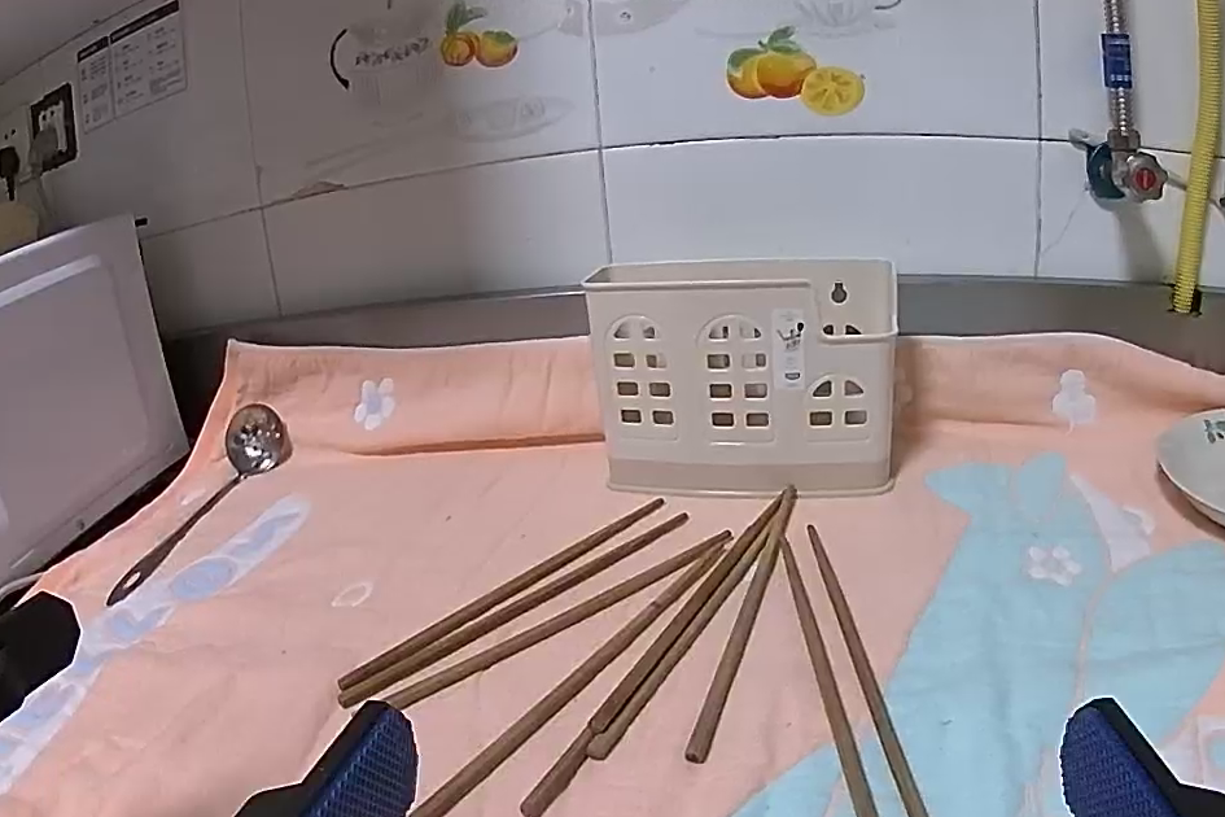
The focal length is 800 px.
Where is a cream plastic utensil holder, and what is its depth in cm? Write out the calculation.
Location: (736, 378)
Endpoints: (596, 378), (892, 378)
Apparent size = 892 − 596 = 296 px
Physical size ≈ 18.8 cm
Distance = focal length × physical size / apparent size = 800 × 18.8 / 296 = 50.8 cm
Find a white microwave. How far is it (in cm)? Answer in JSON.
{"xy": [74, 401], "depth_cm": 49.1}
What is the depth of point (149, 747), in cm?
30.7
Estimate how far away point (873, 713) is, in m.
0.330
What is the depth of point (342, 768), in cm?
8.5
